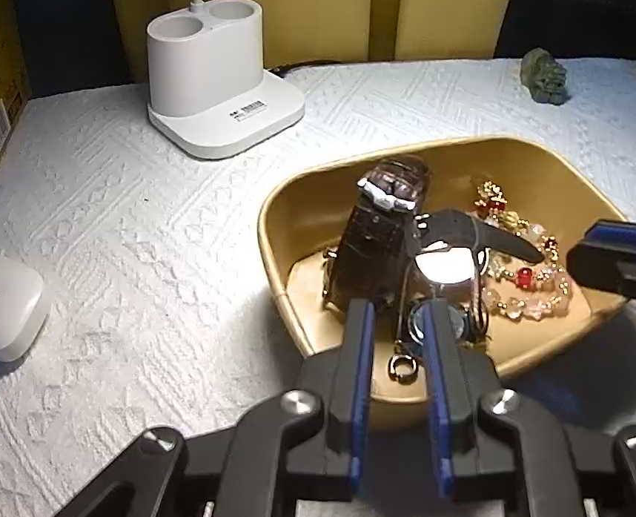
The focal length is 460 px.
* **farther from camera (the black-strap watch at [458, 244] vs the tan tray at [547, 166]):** tan tray
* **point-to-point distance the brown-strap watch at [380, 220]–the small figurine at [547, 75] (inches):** 11
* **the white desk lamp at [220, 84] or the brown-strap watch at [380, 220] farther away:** white desk lamp
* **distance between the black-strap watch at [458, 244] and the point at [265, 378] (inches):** 4
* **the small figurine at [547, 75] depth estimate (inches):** 13
